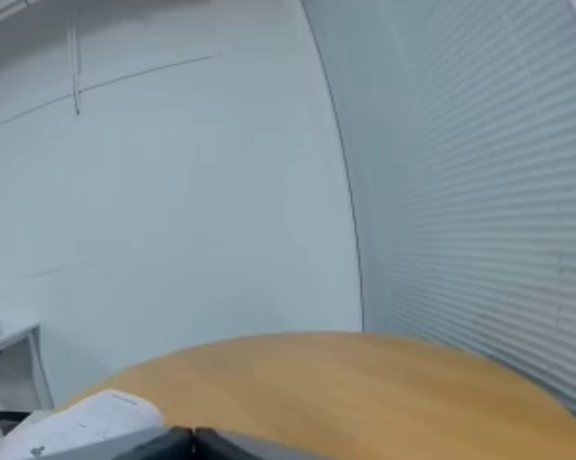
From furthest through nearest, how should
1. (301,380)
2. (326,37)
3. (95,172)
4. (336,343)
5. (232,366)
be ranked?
(95,172), (326,37), (336,343), (232,366), (301,380)

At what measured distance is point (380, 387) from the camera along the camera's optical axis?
532 mm

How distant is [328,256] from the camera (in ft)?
5.642

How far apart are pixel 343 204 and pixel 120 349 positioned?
1.594 m

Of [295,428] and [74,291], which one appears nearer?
[295,428]

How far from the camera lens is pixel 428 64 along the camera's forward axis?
79.3 cm

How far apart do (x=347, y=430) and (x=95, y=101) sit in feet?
6.707

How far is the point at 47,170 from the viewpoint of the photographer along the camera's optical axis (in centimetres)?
142.8

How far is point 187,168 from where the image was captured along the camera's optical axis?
160.4 centimetres

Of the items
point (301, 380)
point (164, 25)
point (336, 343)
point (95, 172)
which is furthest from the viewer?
point (164, 25)

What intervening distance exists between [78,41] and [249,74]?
1.209 meters

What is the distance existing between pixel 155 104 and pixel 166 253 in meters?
0.907

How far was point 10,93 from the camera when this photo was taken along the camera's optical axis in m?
1.402

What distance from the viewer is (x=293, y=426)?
42.0cm

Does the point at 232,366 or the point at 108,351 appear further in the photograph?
the point at 108,351

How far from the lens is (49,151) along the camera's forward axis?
1439 mm

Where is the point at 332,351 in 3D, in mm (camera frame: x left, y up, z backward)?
(-127, -311, -742)

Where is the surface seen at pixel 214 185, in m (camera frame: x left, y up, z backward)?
(0.402, 0.259, -1.626)

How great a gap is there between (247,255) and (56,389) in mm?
1585

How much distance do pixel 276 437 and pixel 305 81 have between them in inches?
72.61

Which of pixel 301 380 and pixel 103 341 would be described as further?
pixel 103 341

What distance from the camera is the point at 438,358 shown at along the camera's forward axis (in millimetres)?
631

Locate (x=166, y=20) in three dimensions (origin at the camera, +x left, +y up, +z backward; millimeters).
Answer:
(687, 1422, -1652)
